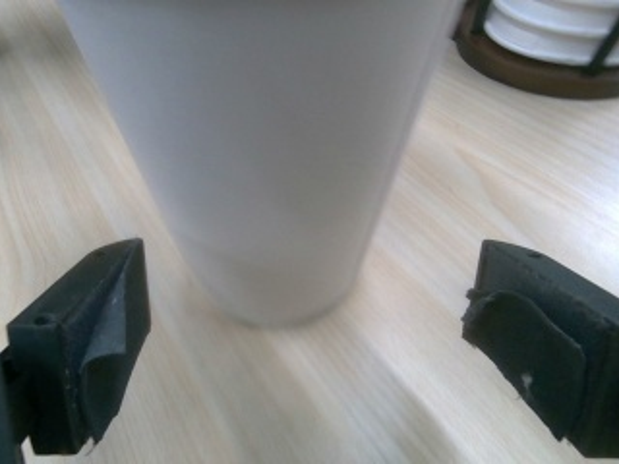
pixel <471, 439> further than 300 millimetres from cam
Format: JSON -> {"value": false}
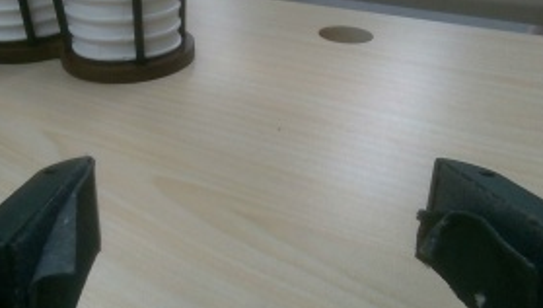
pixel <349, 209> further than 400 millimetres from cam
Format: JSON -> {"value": false}
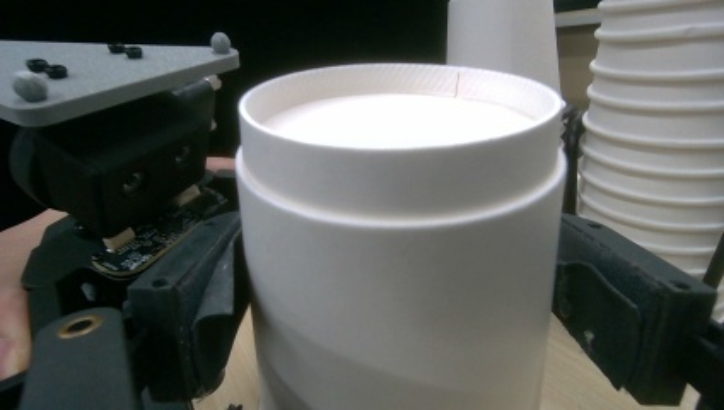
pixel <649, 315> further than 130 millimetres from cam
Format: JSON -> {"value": false}
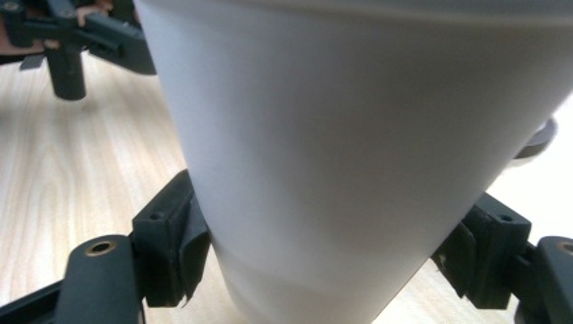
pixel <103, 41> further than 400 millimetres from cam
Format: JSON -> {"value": false}
